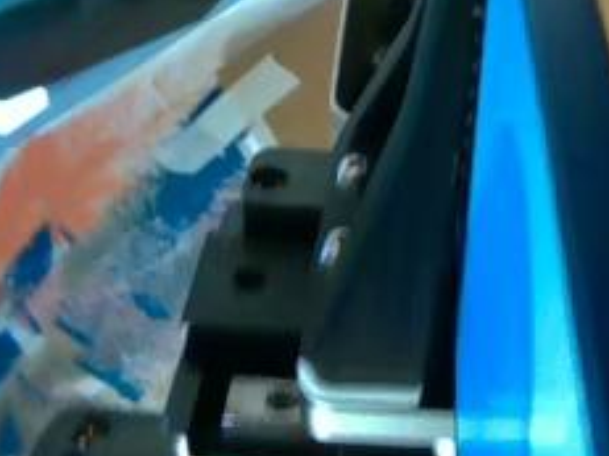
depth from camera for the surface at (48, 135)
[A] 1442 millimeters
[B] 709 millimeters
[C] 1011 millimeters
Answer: C
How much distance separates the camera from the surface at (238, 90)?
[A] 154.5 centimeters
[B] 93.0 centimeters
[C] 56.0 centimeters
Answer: B
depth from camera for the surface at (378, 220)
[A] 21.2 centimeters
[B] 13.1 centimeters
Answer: B
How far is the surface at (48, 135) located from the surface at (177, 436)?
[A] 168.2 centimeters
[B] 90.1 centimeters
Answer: B
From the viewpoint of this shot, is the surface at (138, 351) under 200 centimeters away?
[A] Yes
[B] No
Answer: A
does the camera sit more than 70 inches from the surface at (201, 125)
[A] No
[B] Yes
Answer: A
